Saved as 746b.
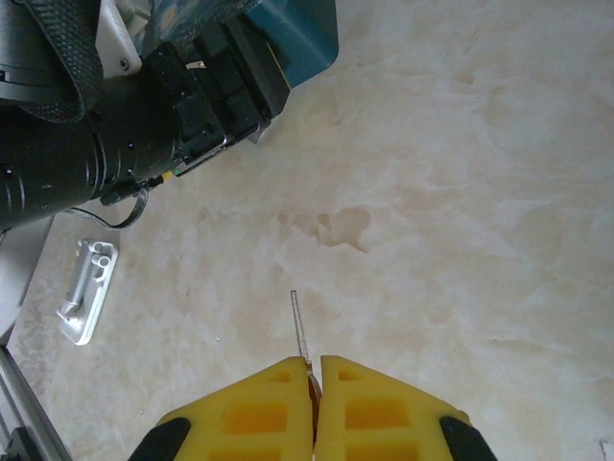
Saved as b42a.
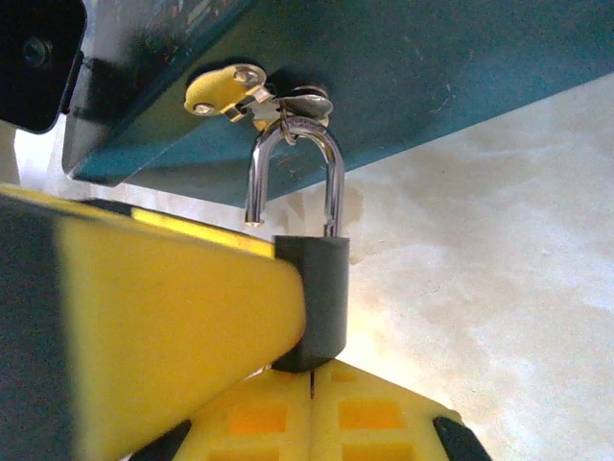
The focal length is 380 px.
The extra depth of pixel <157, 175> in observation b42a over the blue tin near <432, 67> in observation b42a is 2 in.
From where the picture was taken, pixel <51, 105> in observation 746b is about 5 in away.
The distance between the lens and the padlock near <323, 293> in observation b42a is 3 in.
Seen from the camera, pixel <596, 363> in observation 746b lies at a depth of 6 in.
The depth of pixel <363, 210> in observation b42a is 5 in.
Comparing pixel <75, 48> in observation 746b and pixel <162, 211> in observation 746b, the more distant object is pixel <162, 211> in observation 746b.
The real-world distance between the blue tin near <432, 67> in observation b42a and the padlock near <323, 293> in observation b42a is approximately 2 in.
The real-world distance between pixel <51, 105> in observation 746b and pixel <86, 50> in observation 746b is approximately 1 in.
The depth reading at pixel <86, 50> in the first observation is 5 in.
